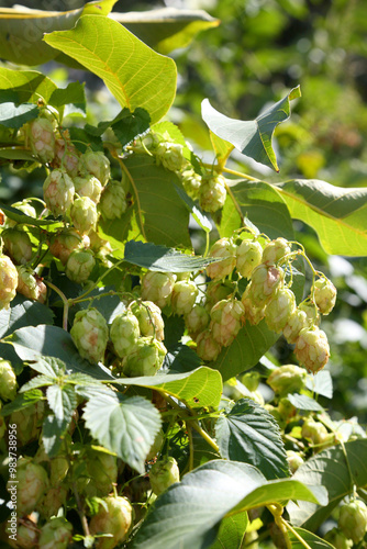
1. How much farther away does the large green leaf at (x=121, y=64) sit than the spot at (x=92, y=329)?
Around 100 mm deeper.
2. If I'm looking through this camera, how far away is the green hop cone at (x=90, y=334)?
Estimated at 558 mm.
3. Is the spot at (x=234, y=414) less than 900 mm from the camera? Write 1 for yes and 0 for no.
1
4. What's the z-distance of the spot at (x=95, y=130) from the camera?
Its depth is about 678 mm.
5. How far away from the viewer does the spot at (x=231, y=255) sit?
I'd estimate 637 mm.
